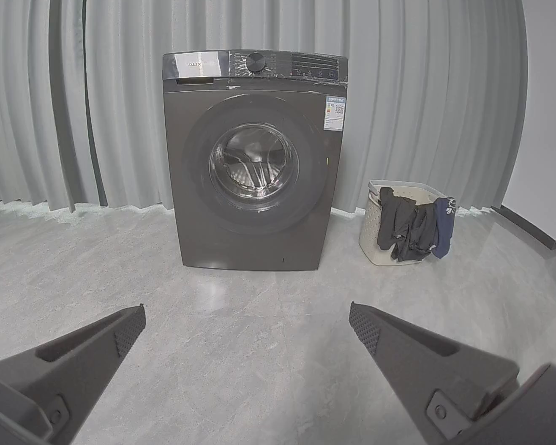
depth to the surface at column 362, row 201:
1527 mm.
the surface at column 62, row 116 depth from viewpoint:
831 mm.
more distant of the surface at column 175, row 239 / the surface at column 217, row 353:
The surface at column 175, row 239.
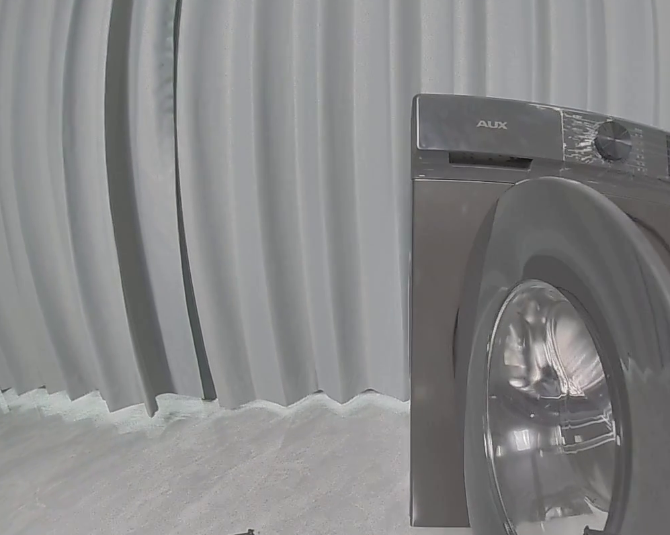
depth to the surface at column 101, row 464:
942 mm.
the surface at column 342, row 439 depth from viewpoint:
997 mm.
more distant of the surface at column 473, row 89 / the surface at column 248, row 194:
The surface at column 248, row 194.
